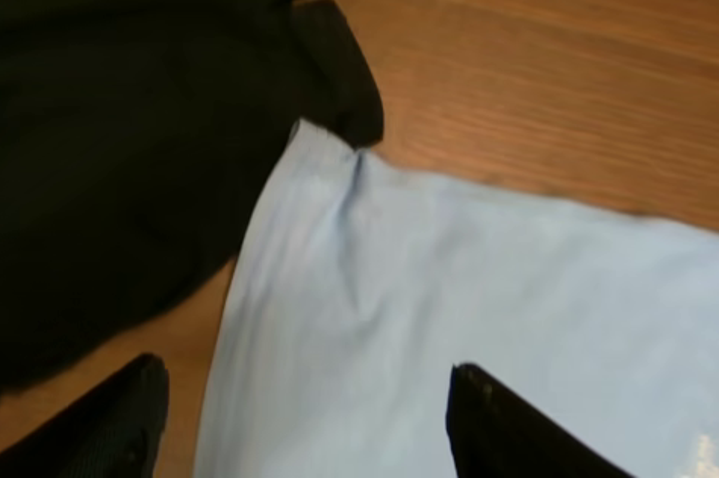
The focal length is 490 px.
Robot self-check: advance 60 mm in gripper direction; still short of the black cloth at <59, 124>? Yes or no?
yes
